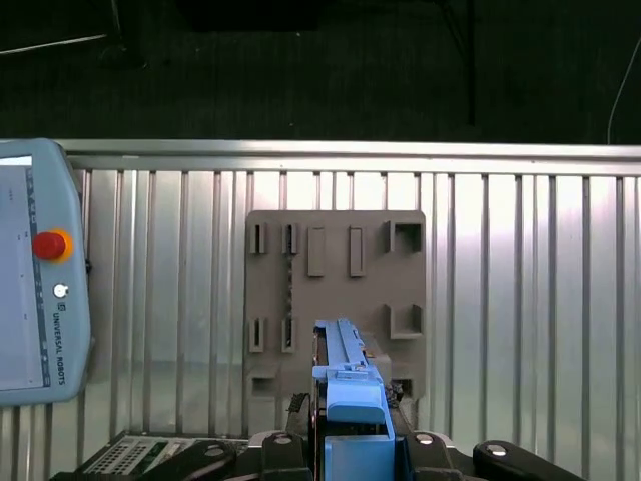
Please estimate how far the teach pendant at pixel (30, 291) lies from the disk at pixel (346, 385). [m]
Approximately 0.454 m.
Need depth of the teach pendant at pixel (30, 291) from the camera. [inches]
Maybe 17.2 in.
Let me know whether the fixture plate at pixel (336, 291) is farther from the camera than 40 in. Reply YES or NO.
NO
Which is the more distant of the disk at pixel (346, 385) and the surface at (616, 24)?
It's the surface at (616, 24).
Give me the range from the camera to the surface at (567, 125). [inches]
Maybe 51.1 in.
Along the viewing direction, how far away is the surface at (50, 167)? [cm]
Looks like 43.5 cm.
